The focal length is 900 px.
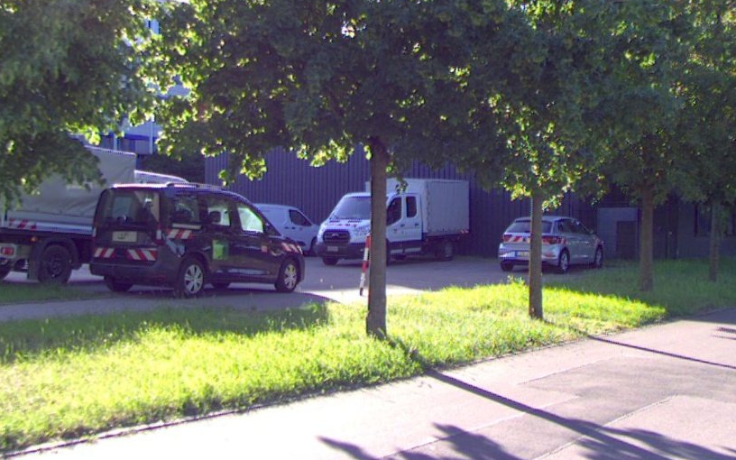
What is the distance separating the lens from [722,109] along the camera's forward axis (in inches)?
584

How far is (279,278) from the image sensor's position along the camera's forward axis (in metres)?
16.3

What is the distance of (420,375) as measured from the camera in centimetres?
865

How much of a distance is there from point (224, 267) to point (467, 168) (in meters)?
7.08

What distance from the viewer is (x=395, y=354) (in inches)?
357

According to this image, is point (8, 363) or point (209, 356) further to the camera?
point (209, 356)

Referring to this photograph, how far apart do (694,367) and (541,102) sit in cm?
314

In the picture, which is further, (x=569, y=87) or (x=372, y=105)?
(x=372, y=105)

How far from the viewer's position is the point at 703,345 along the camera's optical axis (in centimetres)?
1166

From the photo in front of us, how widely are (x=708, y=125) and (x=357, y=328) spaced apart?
25.3 ft

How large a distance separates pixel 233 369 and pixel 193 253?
23.0ft

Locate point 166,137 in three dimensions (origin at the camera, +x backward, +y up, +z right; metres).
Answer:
(-8.60, 0.87, -1.98)

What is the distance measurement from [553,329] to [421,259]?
16665mm

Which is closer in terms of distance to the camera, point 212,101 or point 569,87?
point 569,87

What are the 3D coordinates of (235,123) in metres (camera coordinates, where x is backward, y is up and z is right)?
(-9.02, 1.04, -1.35)

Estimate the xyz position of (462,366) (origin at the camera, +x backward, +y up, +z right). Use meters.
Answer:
(-9.24, -1.34, 0.94)

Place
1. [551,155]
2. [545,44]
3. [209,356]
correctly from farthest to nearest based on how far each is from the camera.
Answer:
[551,155] > [209,356] > [545,44]

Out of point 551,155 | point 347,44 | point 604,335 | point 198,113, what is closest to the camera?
point 347,44

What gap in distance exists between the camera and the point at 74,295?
13682 mm

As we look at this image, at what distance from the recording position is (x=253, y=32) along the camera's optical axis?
305 inches

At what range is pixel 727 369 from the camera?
31.3 ft

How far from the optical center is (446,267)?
2498 cm

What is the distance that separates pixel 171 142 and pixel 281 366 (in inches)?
92.7
